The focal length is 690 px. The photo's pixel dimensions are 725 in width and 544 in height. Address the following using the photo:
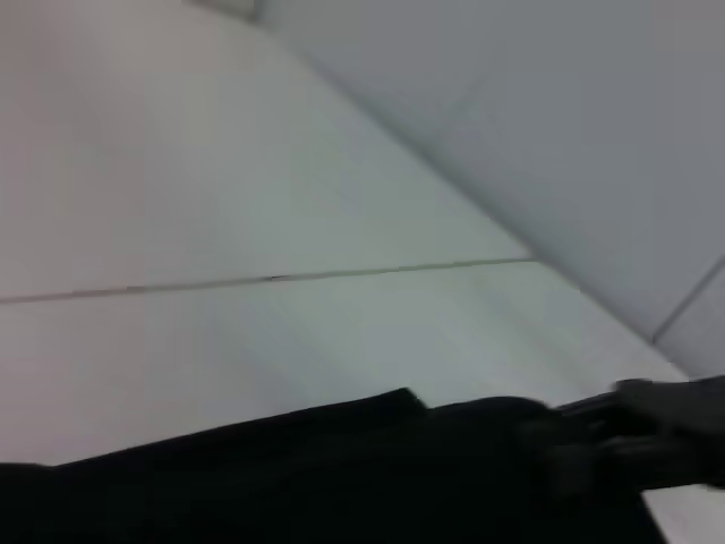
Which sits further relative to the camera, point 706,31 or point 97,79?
point 706,31

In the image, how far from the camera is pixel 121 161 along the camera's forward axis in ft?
1.59

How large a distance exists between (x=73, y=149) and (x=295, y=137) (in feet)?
0.95

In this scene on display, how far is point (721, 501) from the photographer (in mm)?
543

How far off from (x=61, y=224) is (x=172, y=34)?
0.47 meters

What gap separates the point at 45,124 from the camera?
1.550 ft

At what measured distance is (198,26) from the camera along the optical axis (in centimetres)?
87.6

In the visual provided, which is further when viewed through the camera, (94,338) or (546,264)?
(546,264)

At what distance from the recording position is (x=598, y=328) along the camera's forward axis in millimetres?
738

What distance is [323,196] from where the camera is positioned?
0.63 m

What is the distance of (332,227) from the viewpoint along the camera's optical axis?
58.4cm

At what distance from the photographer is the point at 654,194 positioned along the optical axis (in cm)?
78.8

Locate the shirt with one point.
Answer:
[341, 477]

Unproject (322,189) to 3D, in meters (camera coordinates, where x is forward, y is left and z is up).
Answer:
(0.641, 0.030, 0.080)

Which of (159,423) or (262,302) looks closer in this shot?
(159,423)

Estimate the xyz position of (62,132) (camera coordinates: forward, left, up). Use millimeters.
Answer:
(476, 199, 98)

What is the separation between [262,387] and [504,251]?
1.585 feet

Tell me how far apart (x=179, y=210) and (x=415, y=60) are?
1.853 ft
